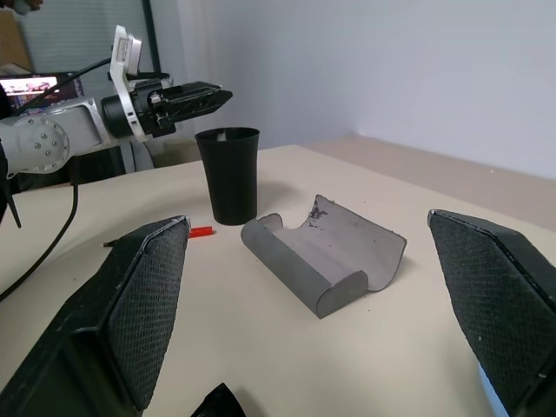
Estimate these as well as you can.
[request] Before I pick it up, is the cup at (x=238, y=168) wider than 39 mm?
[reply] Yes.
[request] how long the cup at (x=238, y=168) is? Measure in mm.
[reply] It's 128 mm long.
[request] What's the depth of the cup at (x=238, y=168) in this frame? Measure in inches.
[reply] 16.4 in.
